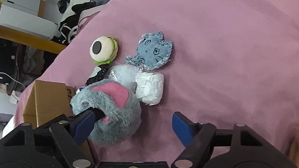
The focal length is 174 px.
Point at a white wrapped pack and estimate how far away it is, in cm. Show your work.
Location: (150, 90)
Edge pixels: (149, 105), (150, 72)
Span in pixels = √((150 - 149)² + (105 - 72)²) = 33 px
Real span ≈ 3.9 cm
Distance = focal length · real span / span in pixels = 174 · 3.9 / 33 = 20.6 cm
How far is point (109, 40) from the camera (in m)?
0.291
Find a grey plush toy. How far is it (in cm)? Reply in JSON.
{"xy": [114, 111], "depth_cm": 17.9}
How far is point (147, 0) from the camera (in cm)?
26.8
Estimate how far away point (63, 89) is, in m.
0.343
